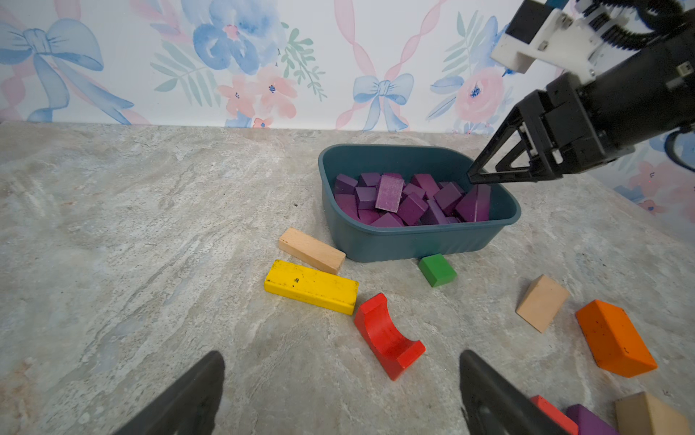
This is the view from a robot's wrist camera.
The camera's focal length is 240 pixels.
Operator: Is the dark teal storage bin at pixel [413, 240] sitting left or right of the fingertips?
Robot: right
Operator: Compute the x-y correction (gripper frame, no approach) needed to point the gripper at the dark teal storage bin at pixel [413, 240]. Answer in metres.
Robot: right 0.075 m; down 0.047 m
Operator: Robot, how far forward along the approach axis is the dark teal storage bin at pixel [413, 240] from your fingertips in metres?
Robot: 0.160 m
